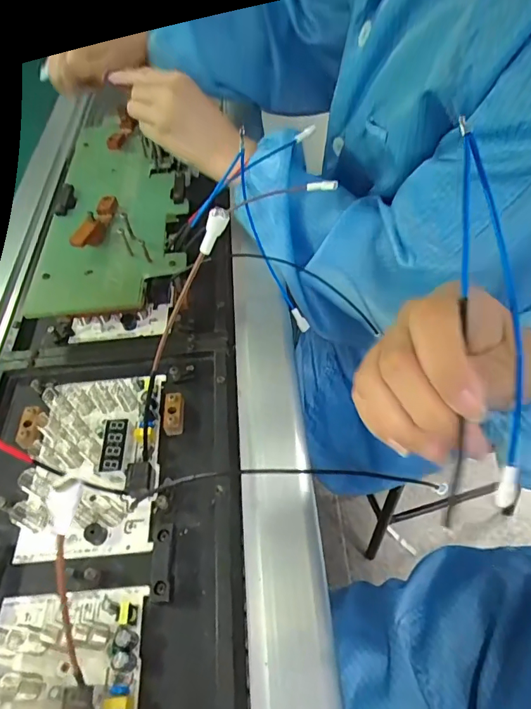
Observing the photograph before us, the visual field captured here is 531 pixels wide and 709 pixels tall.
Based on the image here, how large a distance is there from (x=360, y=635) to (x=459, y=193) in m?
0.372

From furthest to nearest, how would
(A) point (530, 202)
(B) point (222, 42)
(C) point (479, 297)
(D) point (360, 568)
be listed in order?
(D) point (360, 568)
(B) point (222, 42)
(A) point (530, 202)
(C) point (479, 297)

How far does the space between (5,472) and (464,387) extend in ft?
1.052

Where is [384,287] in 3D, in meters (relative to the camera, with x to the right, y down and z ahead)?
(0.101, -0.056, 0.388)

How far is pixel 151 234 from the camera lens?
42.3 cm

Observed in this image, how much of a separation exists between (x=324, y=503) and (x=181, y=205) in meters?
0.792

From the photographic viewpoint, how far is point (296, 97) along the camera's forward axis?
0.607 m

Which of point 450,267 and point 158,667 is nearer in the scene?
point 158,667

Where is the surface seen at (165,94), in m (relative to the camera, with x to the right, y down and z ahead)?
(-0.092, -0.238, 0.422)

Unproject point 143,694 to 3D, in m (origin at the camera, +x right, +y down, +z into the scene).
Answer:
(-0.067, 0.186, 0.252)

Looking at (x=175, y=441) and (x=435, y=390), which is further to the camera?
(x=175, y=441)

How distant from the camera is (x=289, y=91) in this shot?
0.600 m

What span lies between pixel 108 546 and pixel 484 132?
375 millimetres

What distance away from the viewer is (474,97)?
1.035ft

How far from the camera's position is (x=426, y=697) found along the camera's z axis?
0.371m

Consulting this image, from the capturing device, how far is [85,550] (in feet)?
0.978

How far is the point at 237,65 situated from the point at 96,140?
219 millimetres

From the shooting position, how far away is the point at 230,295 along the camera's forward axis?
40.8 centimetres

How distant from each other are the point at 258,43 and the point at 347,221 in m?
0.317

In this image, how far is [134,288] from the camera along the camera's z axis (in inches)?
15.06

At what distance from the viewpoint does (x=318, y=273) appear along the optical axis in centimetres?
41.2

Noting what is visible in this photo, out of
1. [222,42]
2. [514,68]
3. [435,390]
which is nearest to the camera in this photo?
[435,390]

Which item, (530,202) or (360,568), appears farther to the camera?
(360,568)
